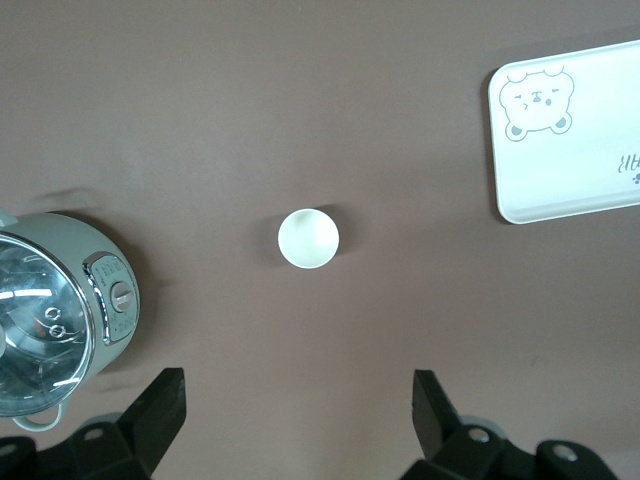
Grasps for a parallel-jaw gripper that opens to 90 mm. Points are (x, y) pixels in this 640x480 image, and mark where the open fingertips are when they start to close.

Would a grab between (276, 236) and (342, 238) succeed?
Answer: Yes

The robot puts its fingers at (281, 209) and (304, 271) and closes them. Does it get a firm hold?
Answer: Yes

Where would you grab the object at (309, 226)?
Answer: [[276, 227], [341, 244]]

